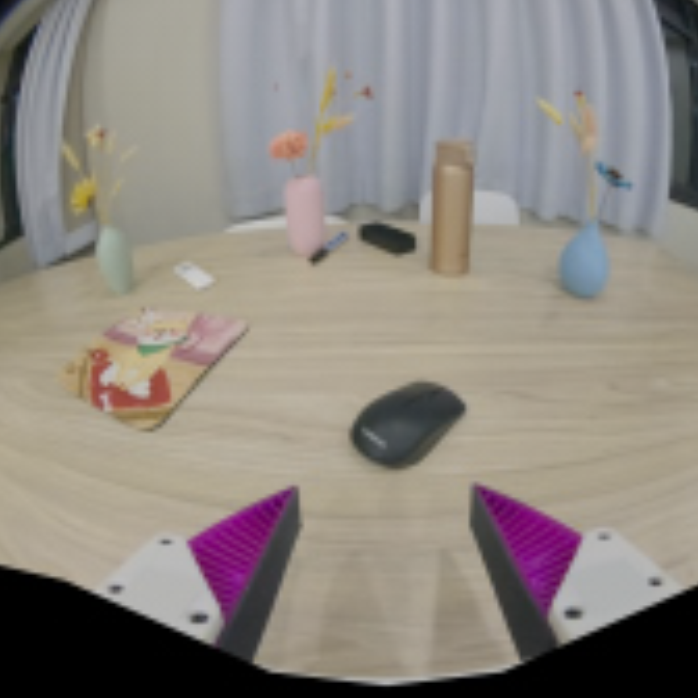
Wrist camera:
**Is the point at (x=388, y=579) further away from the camera than the point at (x=135, y=479)?**
no

**Depth check: is the point at (x=670, y=409) in front of the point at (x=454, y=238) from the camera's point of view?**
yes

**Tell me the distance from the viewpoint to the point at (x=625, y=213). No need to be exact.**
1026 millimeters

**How far is the point at (x=646, y=567) from me, looking through this camera? No need to be exact.**
60 millimeters

**Estimate the camera's range to the point at (x=276, y=641). No need to be exact.**
164 millimeters

**How much distance lies between the point at (x=388, y=579) and the point at (x=135, y=479), point to point? No need to be exact.**
231 millimeters

**Estimate the real-world distance between the point at (x=670, y=409) and the point at (x=625, y=213). No need to be exact.**
1181 millimeters

